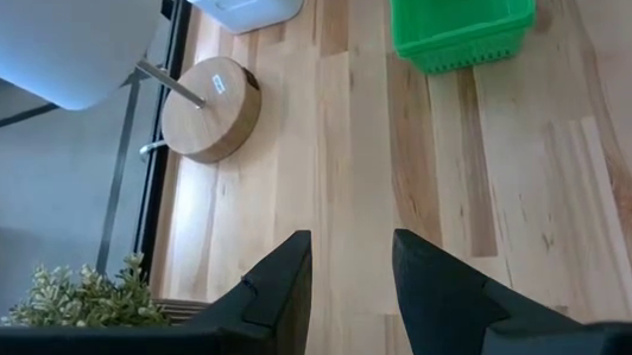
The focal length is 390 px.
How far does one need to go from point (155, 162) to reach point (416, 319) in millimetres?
515

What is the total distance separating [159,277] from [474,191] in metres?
0.389

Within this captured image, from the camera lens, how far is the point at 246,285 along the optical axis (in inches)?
2.85

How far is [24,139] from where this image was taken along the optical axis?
2.747m

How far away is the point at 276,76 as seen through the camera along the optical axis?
50.3 centimetres

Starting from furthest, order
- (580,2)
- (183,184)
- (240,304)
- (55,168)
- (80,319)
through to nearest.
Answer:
1. (55,168)
2. (183,184)
3. (580,2)
4. (80,319)
5. (240,304)

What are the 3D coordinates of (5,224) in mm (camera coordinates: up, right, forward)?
(-309, -2020, 2499)

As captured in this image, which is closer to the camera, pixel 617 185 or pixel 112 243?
pixel 617 185

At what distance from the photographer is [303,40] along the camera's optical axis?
500mm

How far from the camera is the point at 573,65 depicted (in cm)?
34.0

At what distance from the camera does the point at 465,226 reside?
34.1 centimetres

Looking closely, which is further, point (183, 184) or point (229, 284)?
point (183, 184)

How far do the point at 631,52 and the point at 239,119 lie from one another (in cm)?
39.4

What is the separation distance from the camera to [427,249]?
0.090m

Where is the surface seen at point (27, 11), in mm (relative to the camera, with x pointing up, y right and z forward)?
(123, -212, 285)

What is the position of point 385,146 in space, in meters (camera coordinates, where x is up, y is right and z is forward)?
(0.032, 0.073, 0.401)

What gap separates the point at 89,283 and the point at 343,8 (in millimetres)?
409

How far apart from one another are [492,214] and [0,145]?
3.587m

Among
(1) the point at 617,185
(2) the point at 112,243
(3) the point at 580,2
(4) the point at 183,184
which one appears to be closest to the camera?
(1) the point at 617,185

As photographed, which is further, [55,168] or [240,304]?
[55,168]

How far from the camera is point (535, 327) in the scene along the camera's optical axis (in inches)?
2.20

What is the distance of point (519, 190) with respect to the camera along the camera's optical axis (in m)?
0.330

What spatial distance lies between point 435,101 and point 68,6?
0.332m
